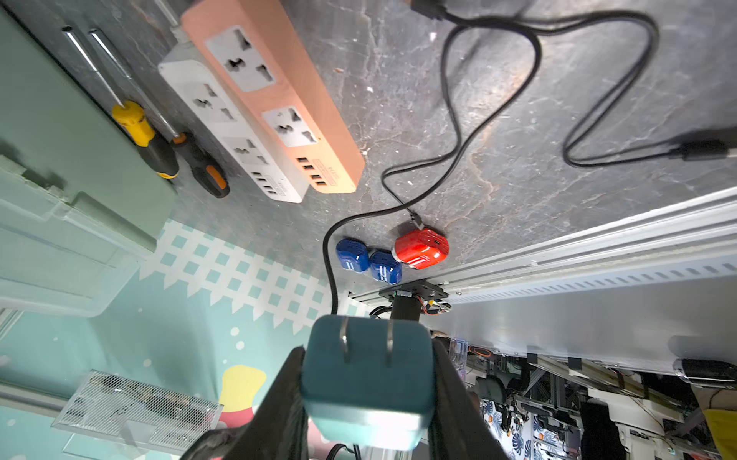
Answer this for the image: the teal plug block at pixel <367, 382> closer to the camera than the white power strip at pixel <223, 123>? Yes.
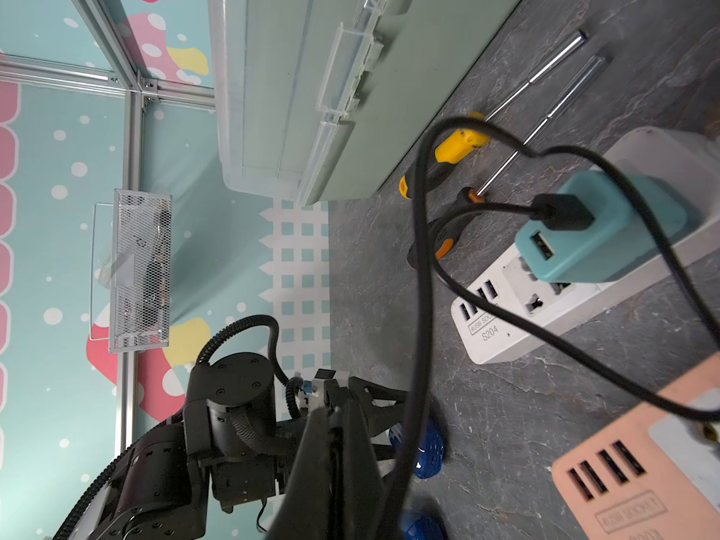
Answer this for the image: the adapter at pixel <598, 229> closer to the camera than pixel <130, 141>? Yes.
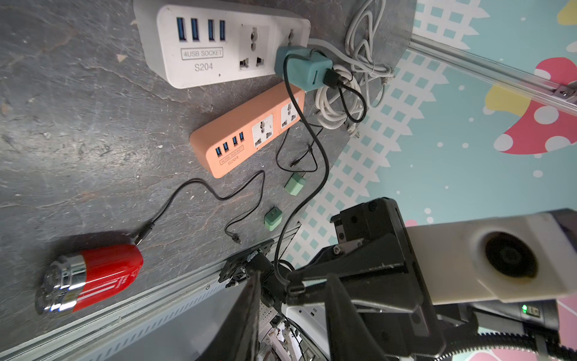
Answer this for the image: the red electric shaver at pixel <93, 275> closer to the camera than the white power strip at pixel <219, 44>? No.
